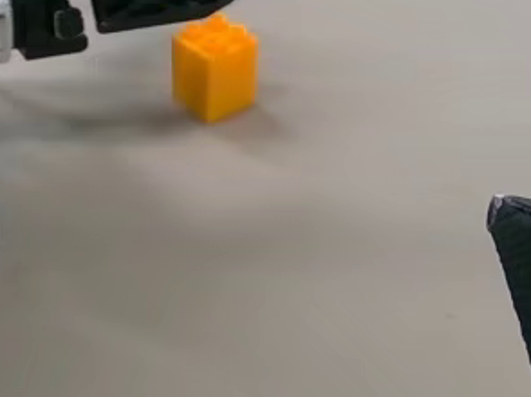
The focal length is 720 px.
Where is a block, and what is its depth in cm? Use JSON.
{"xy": [215, 49], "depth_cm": 32.6}
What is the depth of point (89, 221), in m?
0.293
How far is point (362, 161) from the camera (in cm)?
32.1
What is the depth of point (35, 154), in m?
0.328
